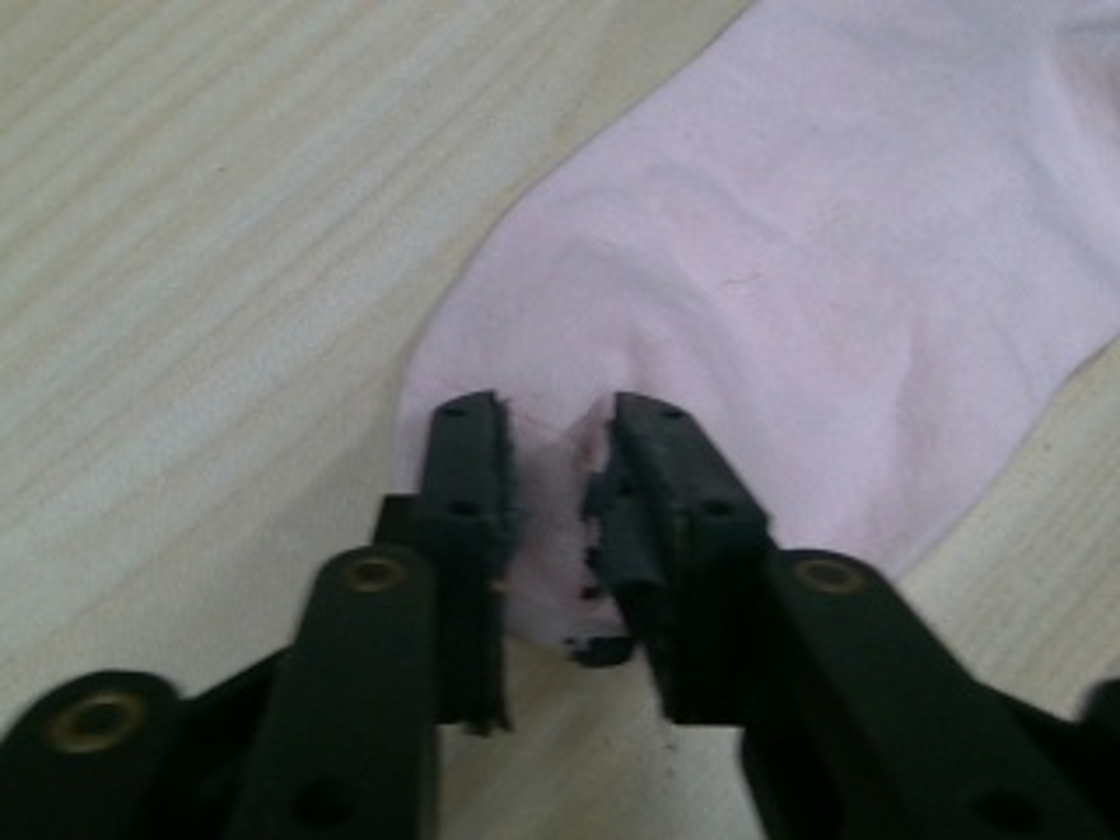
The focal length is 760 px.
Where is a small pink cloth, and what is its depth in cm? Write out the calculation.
Location: (880, 218)
Opposite edges: (676, 81), (999, 472)
Span in pixels = sqrt((999 - 676)^2 + (472 - 81)^2) = 507 px
Real span: about 7.4 cm
Depth = focal length * real span / span in pixels = 760 * 7.4 / 507 = 11.1 cm
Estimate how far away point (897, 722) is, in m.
0.053
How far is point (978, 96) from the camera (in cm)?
11.5
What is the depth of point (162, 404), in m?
0.117
